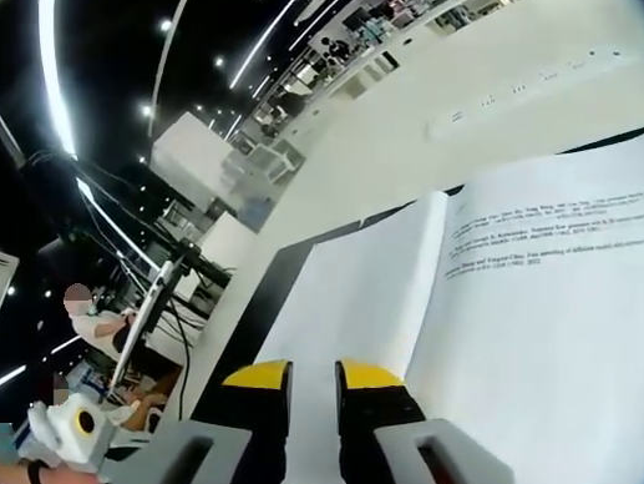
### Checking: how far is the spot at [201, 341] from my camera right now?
That's 46.1 cm.

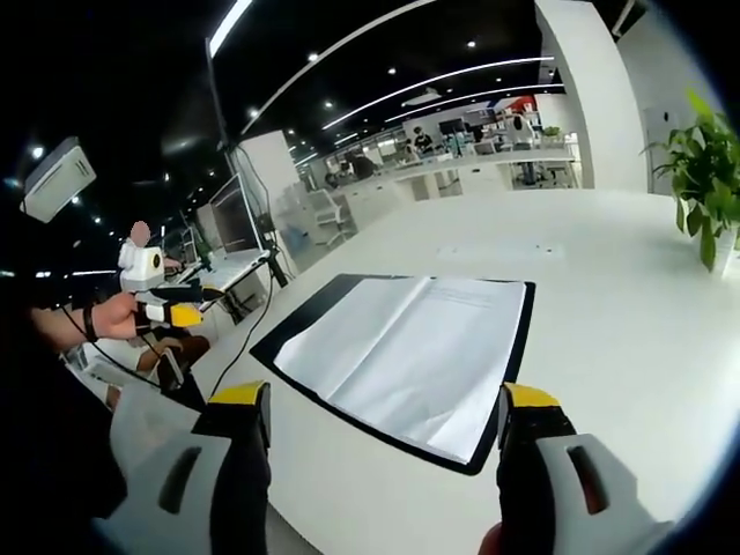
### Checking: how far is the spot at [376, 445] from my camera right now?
That's 22.2 cm.

